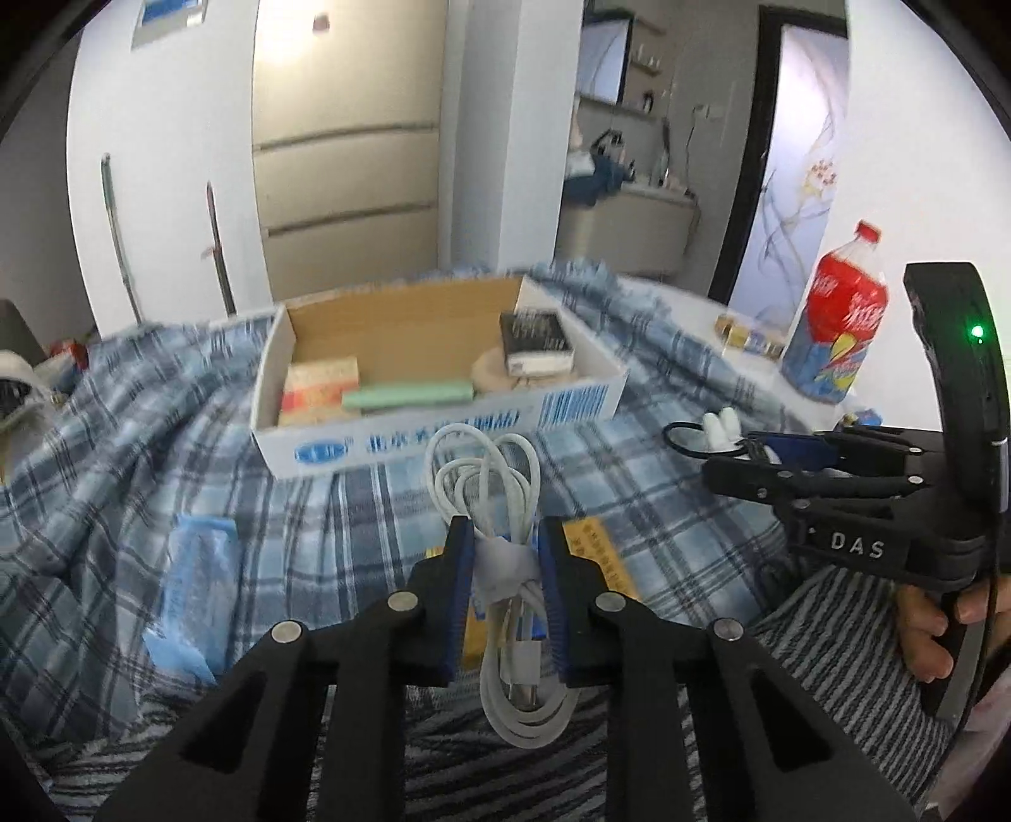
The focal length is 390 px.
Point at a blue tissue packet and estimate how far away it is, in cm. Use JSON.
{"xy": [193, 588], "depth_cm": 12.2}
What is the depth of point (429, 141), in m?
0.86
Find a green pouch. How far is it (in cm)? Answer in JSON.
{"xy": [408, 396], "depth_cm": 19.7}
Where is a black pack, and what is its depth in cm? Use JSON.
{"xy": [538, 339], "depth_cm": 28.0}
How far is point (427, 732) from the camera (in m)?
0.11
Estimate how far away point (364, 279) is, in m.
1.05
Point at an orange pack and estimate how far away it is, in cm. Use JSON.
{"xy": [320, 383], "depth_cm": 24.4}
